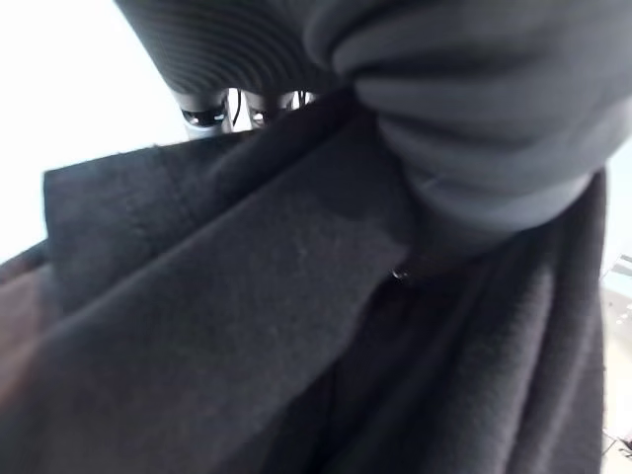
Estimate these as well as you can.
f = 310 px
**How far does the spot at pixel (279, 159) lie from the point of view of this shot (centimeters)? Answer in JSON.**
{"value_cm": 7.2}

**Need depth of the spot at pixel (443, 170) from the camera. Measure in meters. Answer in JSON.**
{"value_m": 0.064}

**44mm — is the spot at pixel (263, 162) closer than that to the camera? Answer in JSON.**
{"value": false}

